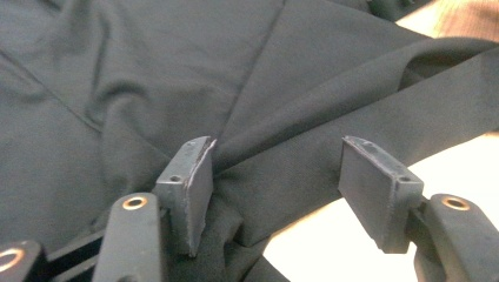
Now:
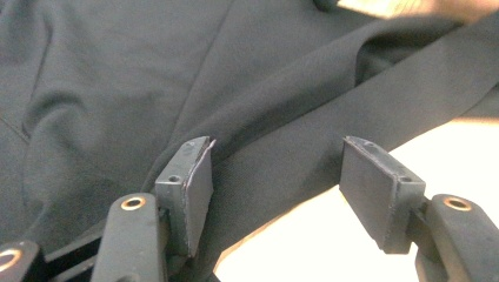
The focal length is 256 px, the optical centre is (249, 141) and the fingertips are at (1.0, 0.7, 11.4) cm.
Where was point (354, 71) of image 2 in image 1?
[399, 83]
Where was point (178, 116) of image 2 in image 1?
[231, 111]
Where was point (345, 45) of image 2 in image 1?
[395, 58]
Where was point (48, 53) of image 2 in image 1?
[107, 47]
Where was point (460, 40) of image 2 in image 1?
[497, 58]
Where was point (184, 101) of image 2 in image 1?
[235, 99]
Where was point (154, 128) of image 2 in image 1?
[208, 120]
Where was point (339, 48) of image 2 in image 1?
[389, 60]
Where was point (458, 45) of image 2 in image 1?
[492, 63]
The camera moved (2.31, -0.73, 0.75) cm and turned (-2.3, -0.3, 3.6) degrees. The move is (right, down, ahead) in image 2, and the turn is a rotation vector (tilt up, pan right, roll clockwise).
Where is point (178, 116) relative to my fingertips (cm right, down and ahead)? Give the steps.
Same point in image 1: (231, 111)
Lens distortion: small
With the camera's turn undone = (231, 111) rotated by (2.3, 0.3, -3.6) degrees = (230, 102)
Parallax in x = 230 - 178 = 52 px
Pixels from centre = 230 - 249 = -19 px
Depth = (focal length * move right - pixels from centre * move ahead) / parallax = (256 * 2.31 - (-19) * 0.75) / 52 = (591.36 - (-14.25)) / 52 = 605.61 / 52 = 11.6 cm
Right of the camera = (x - centre x) * depth / focal length = (178 - 249) * 11.6 / 256 = -3.2 cm
Down from the camera = (y - centre y) * depth / focal length = (116 - 141) * 11.6 / 256 = -1.1 cm
Offset = (right, down, depth) - fingertips = (-3.2, -1.1, 11.6) - (1.0, 0.7, 11.4) = (-4.2, -1.8, 0.2) cm
Between the fingers? maybe
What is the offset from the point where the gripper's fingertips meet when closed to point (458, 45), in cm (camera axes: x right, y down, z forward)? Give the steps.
Same point in image 1: (492, 63)
Lens distortion: small
With the camera's turn undone = (492, 63) rotated by (2.3, 0.3, -3.6) degrees = (492, 36)
Parallax in x = 492 - 458 = 34 px
Pixels from centre = 492 - 249 = 243 px
Depth = (focal length * move right - pixels from centre * move ahead) / parallax = (256 * 2.31 - 243 * 0.75) / 34 = (591.36 - 182.25) / 34 = 409.11 / 34 = 12.0 cm
Right of the camera = (x - centre x) * depth / focal length = (458 - 249) * 12.0 / 256 = 9.8 cm
Down from the camera = (y - centre y) * depth / focal length = (45 - 141) * 12.0 / 256 = -4.5 cm
Offset = (right, down, depth) - fingertips = (9.8, -4.5, 12.0) - (1.0, 0.7, 11.4) = (8.8, -5.2, 0.6) cm
Between the fingers? no
